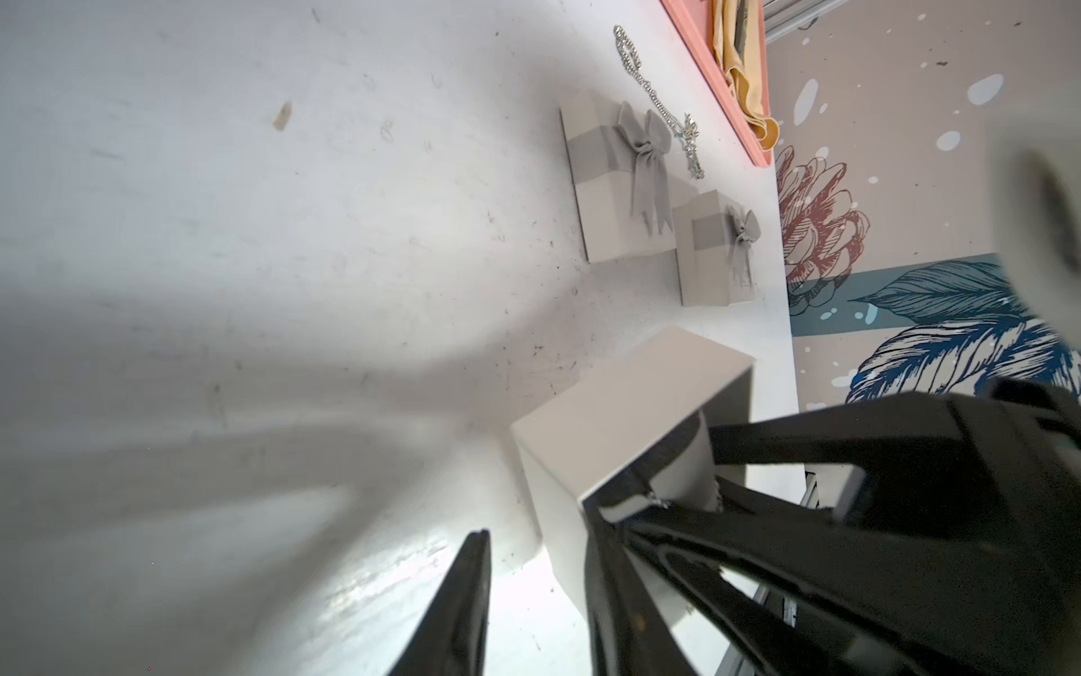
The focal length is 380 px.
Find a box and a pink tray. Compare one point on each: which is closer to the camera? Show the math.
Box: at (718, 233), depth ≈ 25.8 cm
Pink tray: at (696, 22), depth ≈ 35.1 cm
Depths: 25.8 < 35.1
Closer to the camera: box
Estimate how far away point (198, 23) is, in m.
0.086
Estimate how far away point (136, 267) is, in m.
0.075
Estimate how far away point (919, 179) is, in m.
0.542
